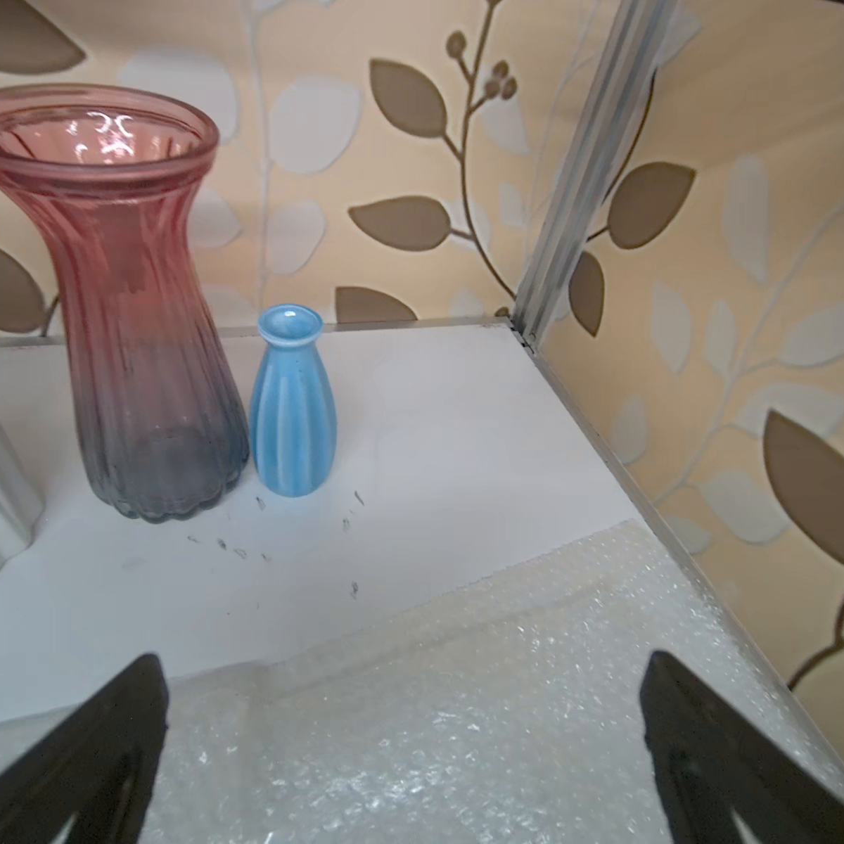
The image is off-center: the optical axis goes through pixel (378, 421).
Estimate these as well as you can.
Express the location of the blue vase relative to the camera as a 3D vector in inches, with the axes being x right, y down, z forward.
-2.5, 0.3, 11.8
